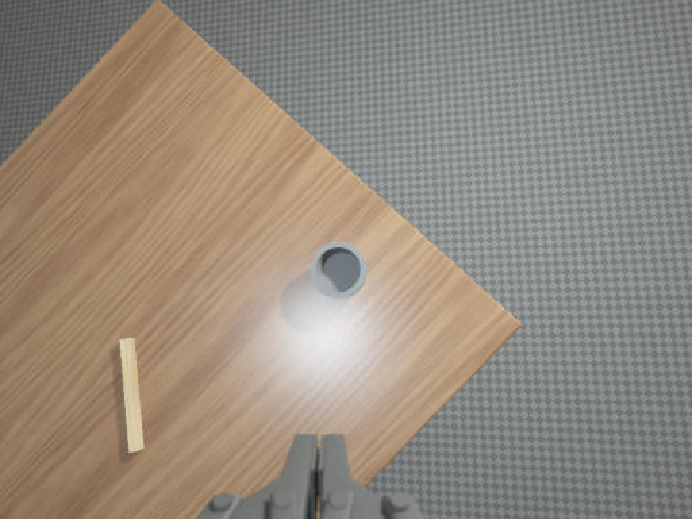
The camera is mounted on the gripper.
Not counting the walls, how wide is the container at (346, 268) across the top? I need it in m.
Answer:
Approx. 0.039 m.
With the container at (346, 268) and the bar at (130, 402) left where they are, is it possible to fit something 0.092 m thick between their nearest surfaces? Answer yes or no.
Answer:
Yes.
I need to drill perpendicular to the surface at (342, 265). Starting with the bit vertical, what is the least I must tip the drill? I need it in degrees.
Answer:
Approx. 0 degrees.
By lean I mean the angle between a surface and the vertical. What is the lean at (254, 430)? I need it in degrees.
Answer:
Approx. 90 degrees.
